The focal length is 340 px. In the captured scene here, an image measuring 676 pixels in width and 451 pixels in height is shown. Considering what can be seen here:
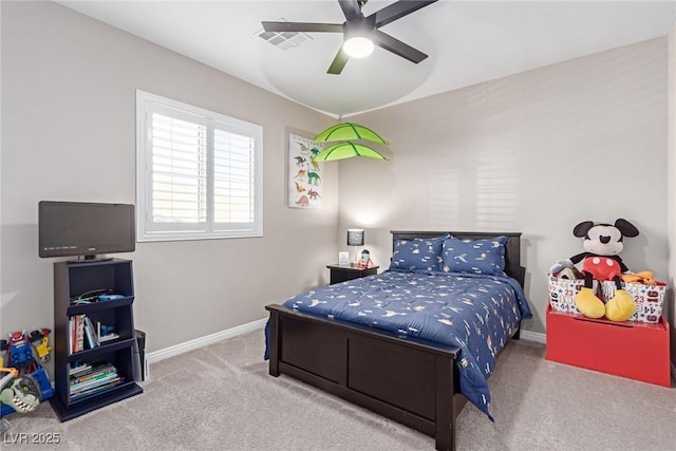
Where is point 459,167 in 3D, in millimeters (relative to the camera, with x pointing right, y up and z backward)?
(1441, 686, -3979)

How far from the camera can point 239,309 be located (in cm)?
369

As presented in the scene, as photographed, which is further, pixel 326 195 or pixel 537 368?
pixel 326 195

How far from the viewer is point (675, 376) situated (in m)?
2.61

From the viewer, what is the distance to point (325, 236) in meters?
4.89

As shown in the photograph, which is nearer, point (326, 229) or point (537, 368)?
point (537, 368)

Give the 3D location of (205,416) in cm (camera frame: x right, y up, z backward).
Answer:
(-84, -121, -213)

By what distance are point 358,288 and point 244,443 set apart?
1.40 meters

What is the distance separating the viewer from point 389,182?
15.0 feet

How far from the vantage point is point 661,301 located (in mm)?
2592

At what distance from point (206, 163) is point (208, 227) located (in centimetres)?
65

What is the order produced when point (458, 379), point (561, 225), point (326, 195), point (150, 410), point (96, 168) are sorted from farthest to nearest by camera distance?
point (326, 195), point (561, 225), point (96, 168), point (150, 410), point (458, 379)

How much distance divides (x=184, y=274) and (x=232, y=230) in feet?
2.22

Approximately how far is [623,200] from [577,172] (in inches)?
17.6

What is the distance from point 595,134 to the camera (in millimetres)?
3191

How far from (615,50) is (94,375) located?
5.07 meters

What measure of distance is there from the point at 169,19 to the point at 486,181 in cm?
340

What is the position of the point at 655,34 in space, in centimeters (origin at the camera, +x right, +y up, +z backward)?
(270, 163, -287)

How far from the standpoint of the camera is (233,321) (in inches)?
143

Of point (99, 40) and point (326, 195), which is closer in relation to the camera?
point (99, 40)

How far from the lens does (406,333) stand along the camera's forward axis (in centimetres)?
199

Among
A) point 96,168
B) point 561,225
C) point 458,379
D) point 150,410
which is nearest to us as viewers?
point 458,379

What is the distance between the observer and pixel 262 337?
3.59m
